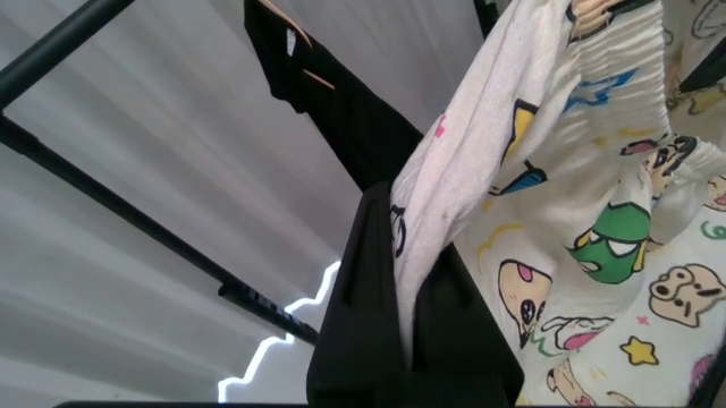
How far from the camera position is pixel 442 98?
1507 millimetres

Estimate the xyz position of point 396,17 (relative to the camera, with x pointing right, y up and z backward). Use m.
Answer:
(0.126, 0.640, -1.241)

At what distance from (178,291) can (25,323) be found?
0.364 meters

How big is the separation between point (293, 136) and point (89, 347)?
861 millimetres

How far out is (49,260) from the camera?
3.035 feet

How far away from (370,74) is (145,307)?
104.1cm

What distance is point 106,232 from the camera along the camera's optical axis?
3.213ft

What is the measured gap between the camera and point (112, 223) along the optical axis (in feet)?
3.216

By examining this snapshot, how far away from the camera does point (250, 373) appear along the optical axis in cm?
139.7

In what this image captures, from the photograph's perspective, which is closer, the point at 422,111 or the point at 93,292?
the point at 93,292

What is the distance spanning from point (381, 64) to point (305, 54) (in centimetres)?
81.2

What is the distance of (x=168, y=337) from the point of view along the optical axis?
1.200 meters

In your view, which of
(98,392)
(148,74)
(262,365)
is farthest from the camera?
(262,365)

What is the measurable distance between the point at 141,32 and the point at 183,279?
709 mm

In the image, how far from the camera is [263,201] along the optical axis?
1206mm

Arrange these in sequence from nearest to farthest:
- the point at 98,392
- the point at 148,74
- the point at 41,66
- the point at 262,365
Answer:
the point at 41,66
the point at 148,74
the point at 98,392
the point at 262,365

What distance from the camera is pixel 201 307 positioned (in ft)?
4.041

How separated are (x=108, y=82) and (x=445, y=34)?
1115 millimetres

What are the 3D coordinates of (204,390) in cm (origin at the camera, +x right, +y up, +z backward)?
(-57.0, -68.0, -135.4)

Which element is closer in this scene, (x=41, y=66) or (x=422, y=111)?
(x=41, y=66)

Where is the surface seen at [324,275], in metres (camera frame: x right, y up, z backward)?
(-0.137, -0.278, -1.479)

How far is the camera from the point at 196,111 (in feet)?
3.222
